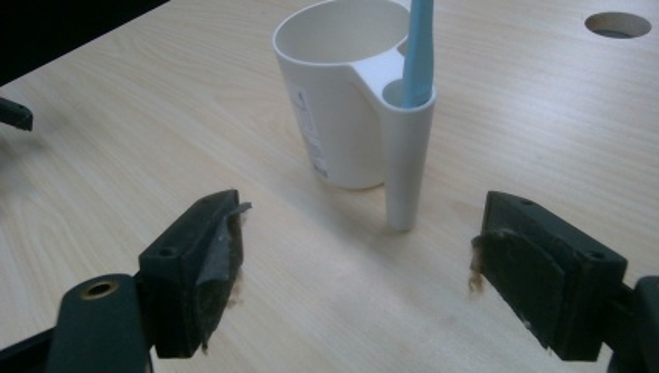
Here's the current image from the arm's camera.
**Question:** How far is the white cup near column 338, row 101 from the light blue toothbrush near column 418, row 47?
a. 1.5 centimeters
b. 0.8 centimeters
c. 6.3 centimeters
d. 3.1 centimeters
**Answer:** c. 6.3 centimeters

**Question:** 22 centimeters: is the white cup near column 338, row 101 farther than that from the camera?
a. Yes
b. No
**Answer:** b. No

**Question:** How much further from the lens than the point at column 473, row 221 is the point at column 247, row 132?
a. 27.0 centimeters
b. 14.8 centimeters
c. 8.1 centimeters
d. 4.5 centimeters
**Answer:** c. 8.1 centimeters

**Question:** What's the distance to the light blue toothbrush near column 418, row 47 from the camera position?
a. 11.1 centimeters
b. 3.1 centimeters
c. 5.9 centimeters
d. 1.7 centimeters
**Answer:** a. 11.1 centimeters

**Question:** what is the distance from camera to the point at column 292, row 156 minus the distance to the point at column 327, row 48
a. 4.8 centimeters
b. 2.7 centimeters
c. 8.4 centimeters
**Answer:** a. 4.8 centimeters

**Question:** Quick one: depth of the point at column 358, row 90?
a. 16.2 centimeters
b. 26.0 centimeters
c. 41.7 centimeters
**Answer:** a. 16.2 centimeters

**Question:** Quick one: depth of the point at column 557, row 78?
a. 51.0 centimeters
b. 26.9 centimeters
c. 184.2 centimeters
d. 97.0 centimeters
**Answer:** b. 26.9 centimeters

**Question:** Work out how far the point at column 313, row 92 is from the camera's viewpoint.
a. 7.5 centimeters
b. 16.8 centimeters
c. 11.2 centimeters
d. 25.1 centimeters
**Answer:** b. 16.8 centimeters

